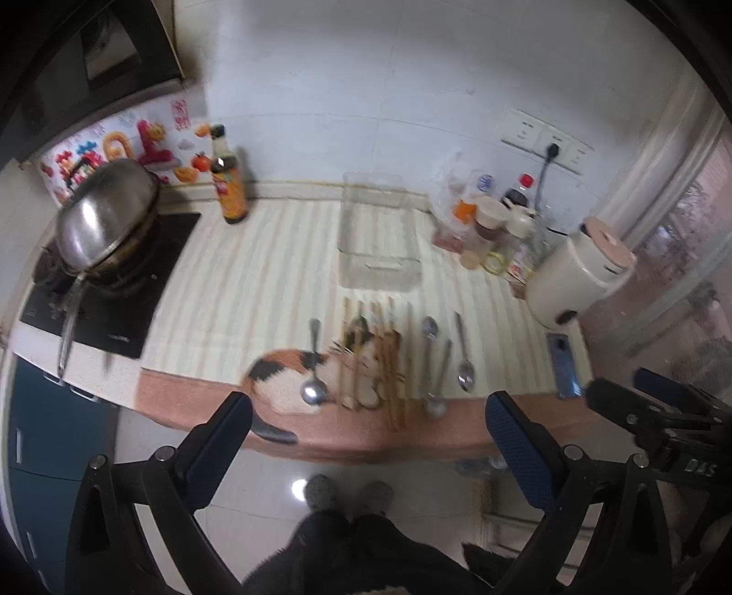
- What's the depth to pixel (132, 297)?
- 450 millimeters
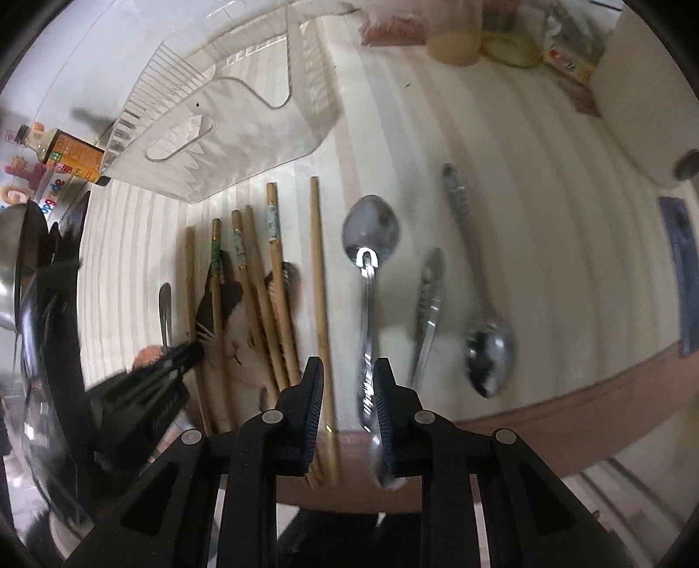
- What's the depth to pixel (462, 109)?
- 166 millimeters
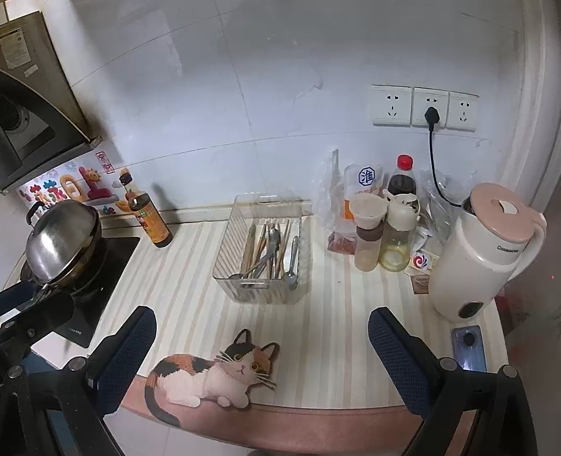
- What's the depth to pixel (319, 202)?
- 535 millimeters
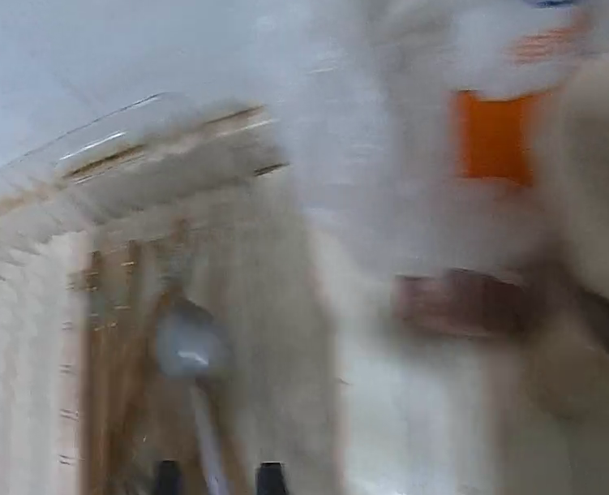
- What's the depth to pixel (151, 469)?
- 247 millimeters
